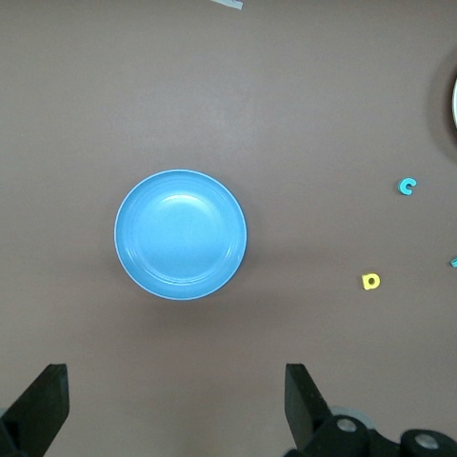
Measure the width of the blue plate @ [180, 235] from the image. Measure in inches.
About 7.7 inches
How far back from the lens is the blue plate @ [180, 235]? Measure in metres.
About 0.571 metres
